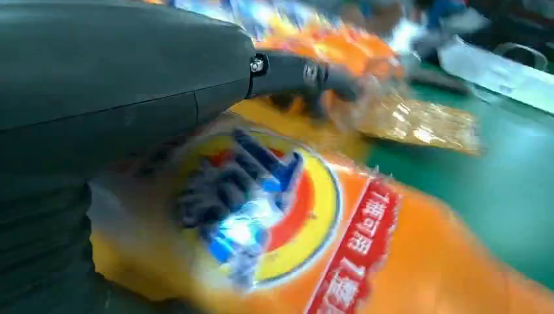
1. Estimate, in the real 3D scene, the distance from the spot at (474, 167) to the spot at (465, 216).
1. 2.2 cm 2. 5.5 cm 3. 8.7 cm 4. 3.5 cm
2
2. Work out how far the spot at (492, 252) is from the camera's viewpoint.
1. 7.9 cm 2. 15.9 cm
2
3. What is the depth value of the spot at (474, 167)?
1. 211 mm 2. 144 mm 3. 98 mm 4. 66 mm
1
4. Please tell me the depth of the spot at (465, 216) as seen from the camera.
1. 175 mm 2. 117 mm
1
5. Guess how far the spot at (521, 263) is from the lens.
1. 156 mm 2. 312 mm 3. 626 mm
1
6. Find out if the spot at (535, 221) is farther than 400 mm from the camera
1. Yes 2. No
2
